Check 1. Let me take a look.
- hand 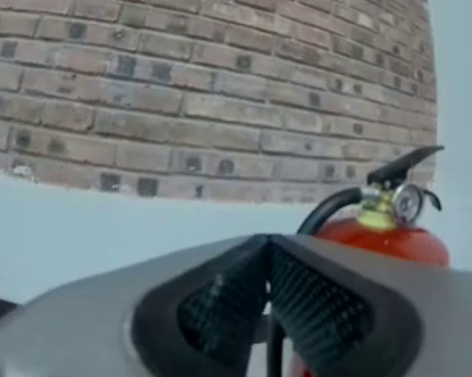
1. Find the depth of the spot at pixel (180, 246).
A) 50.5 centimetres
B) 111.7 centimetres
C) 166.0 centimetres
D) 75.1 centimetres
A)
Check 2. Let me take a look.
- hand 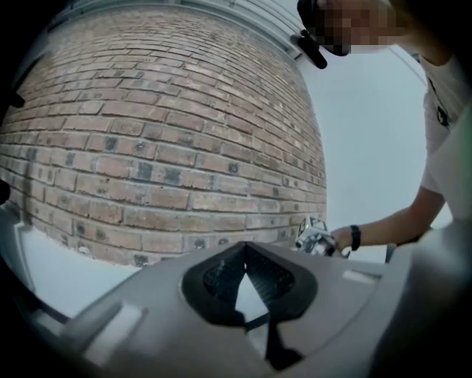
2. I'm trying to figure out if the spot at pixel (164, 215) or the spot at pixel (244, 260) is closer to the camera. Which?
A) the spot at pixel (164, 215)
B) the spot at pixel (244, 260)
B)
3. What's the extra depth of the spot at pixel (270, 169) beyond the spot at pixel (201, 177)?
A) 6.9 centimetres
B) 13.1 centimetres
B)
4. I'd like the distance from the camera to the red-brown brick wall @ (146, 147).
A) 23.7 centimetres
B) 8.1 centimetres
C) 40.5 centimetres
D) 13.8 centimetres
A)
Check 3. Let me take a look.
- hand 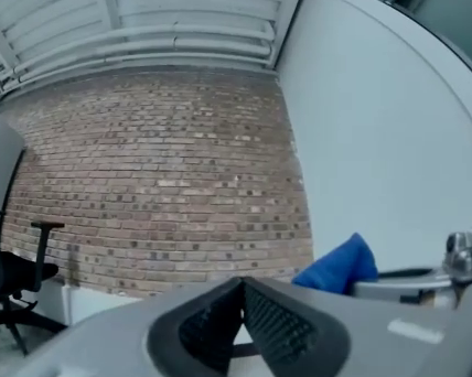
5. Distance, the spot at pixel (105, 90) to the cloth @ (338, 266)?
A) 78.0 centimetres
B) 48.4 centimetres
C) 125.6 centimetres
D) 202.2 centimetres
D)
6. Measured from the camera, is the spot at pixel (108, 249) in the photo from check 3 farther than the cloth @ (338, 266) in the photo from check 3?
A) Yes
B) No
A)
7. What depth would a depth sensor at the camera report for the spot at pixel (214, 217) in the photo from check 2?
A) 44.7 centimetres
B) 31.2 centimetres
B)
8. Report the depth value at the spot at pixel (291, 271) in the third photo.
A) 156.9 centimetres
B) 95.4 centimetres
B)
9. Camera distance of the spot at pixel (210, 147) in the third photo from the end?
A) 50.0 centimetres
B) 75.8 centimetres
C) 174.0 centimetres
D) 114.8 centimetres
A)
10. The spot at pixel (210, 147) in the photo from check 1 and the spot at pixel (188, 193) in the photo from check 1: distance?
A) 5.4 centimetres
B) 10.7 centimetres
B)
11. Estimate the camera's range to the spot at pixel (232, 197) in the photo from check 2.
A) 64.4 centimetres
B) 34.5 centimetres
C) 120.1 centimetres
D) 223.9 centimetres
B)
